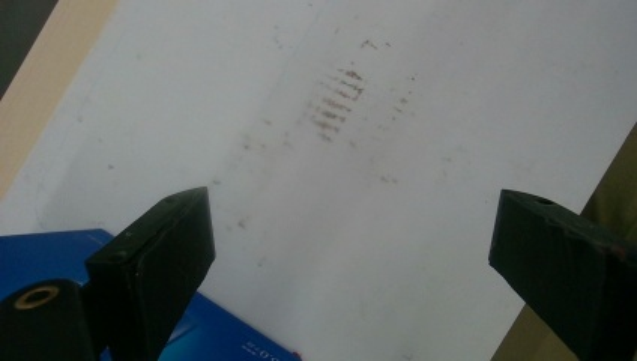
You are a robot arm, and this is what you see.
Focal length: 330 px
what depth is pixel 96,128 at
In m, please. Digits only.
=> 0.347
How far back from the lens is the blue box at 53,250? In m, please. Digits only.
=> 0.266
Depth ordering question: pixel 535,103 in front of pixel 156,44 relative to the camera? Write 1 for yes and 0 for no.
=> 1
